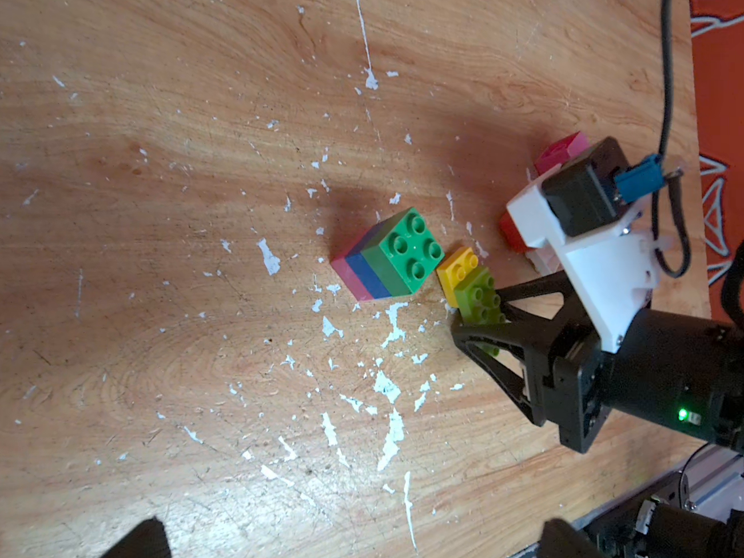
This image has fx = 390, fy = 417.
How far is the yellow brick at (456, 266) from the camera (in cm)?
26.8
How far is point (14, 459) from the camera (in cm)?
16.5
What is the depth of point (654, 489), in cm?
42.7
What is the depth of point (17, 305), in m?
0.17
